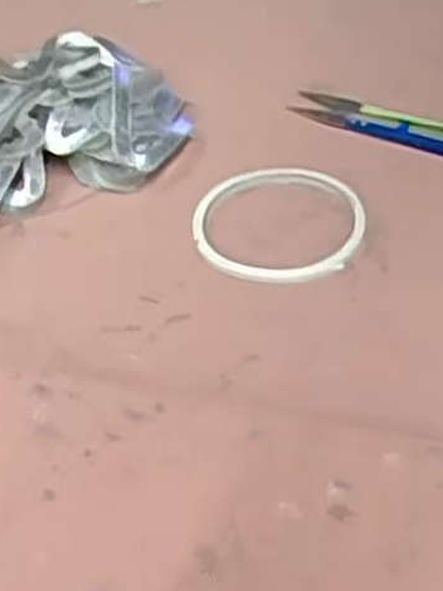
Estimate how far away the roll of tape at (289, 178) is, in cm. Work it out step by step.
Endpoints: (191, 225), (366, 225)
Physical span ~ 9.3 cm
Span in the image = 366 - 191 = 175 px
Focal length ~ 930 px
Distance = focal length * physical span / span in the image = 930 * 9.3 / 175 = 49.4 cm
